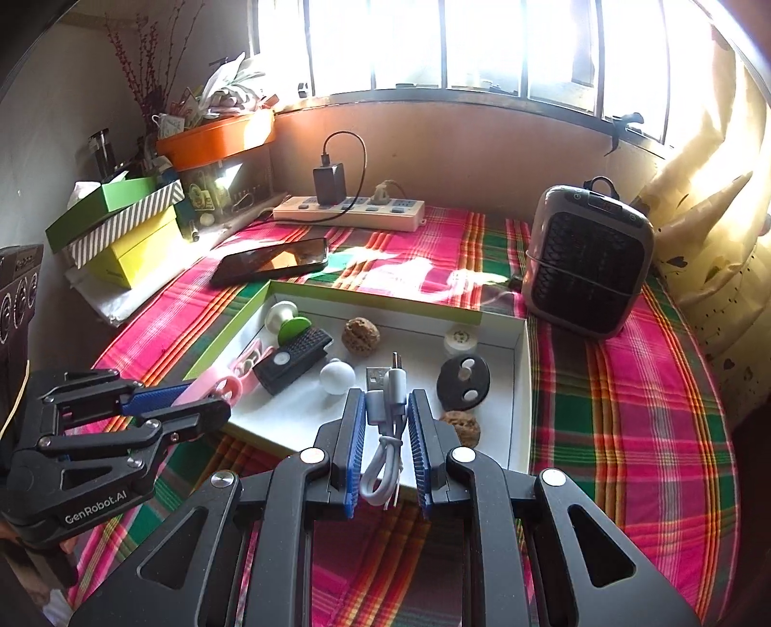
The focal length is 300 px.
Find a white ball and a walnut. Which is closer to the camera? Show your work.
White ball: at (336, 377), depth: about 20.7 cm
Walnut: at (360, 333), depth: about 23.2 cm
Compare the depths: 20.7 < 23.2
Closer: white ball
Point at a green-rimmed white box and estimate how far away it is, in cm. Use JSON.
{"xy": [282, 423], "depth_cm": 20.1}
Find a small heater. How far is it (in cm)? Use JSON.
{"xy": [590, 251], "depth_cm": 19.9}
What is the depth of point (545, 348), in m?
0.243
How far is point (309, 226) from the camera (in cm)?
46.2
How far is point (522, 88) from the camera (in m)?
0.341
